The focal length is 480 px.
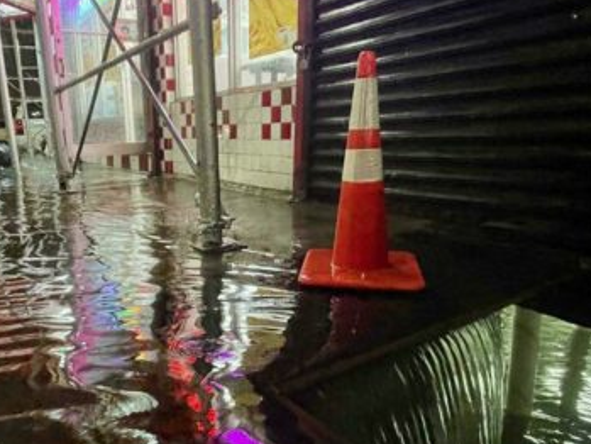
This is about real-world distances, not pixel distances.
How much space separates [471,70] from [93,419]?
223 centimetres

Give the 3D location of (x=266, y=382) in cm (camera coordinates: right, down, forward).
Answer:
(-6, 34, 99)

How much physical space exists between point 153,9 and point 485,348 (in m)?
4.79

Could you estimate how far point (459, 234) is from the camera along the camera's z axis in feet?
7.88

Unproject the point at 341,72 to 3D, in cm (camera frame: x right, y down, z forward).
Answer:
(24, -88, 303)

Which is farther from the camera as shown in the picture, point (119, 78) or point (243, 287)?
point (119, 78)

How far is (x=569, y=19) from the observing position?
213cm

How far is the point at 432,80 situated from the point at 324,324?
5.54 feet

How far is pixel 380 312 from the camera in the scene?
1.43 meters

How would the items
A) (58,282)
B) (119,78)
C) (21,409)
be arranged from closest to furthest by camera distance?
(21,409)
(58,282)
(119,78)

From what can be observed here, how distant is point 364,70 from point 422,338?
34.7 inches

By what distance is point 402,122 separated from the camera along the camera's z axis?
107 inches

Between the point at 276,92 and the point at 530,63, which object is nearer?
the point at 530,63

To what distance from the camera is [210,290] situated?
1.56 m

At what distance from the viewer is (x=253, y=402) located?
91 centimetres

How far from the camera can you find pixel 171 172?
5.21 meters

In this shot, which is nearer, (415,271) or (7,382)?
(7,382)

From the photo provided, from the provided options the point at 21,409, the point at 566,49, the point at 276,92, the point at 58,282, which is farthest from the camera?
the point at 276,92

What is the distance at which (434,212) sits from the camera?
2633mm

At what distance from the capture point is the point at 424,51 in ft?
8.49

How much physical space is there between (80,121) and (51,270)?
653 centimetres

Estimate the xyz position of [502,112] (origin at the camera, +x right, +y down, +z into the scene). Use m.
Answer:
(0.87, -0.46, 2.34)

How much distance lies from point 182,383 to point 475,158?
191cm
